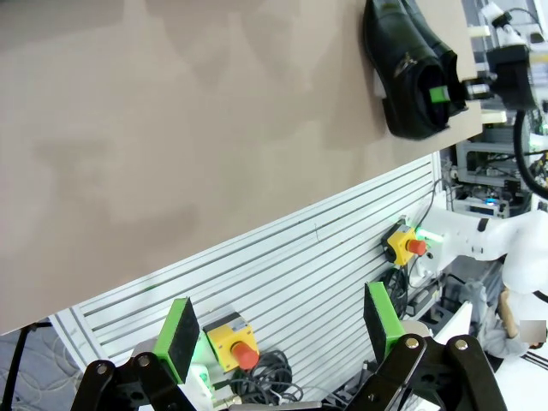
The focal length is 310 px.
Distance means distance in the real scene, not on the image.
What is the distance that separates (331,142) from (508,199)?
2543 millimetres

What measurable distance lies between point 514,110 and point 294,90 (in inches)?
12.50

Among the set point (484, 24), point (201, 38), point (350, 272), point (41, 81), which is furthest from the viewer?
point (484, 24)

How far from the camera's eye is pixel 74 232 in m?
0.279

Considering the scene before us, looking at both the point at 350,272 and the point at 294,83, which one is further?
the point at 350,272

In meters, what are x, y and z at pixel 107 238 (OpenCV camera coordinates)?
(-0.182, 0.029, 0.300)

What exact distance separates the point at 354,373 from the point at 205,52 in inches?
35.24

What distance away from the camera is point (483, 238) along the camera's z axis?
671 mm

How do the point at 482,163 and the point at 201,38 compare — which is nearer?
the point at 201,38

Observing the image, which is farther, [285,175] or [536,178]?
[536,178]

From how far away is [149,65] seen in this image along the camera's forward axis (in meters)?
0.293

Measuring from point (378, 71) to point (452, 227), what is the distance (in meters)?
0.511

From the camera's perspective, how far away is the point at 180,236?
0.347 metres

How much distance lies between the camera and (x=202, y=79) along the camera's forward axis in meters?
0.328

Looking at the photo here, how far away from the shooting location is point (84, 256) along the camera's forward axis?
0.945ft

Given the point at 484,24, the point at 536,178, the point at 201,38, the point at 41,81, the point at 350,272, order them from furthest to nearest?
the point at 484,24 → the point at 536,178 → the point at 350,272 → the point at 201,38 → the point at 41,81

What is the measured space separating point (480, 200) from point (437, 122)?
97.37 inches

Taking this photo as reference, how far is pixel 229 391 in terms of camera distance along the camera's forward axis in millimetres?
534

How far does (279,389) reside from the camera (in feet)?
2.058

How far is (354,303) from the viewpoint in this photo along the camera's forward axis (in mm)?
760

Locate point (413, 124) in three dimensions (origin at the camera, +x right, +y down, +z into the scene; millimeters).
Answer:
(216, -137, 448)

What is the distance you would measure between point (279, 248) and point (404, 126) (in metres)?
0.322

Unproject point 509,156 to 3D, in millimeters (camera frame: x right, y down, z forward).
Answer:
(1917, -454, 2036)
